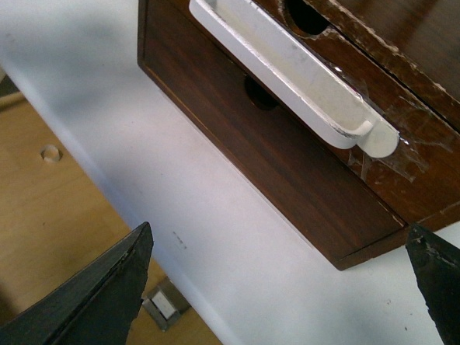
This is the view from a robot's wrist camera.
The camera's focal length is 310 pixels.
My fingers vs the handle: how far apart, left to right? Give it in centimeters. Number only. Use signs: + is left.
-2.1
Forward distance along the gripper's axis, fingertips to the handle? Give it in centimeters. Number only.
16.2
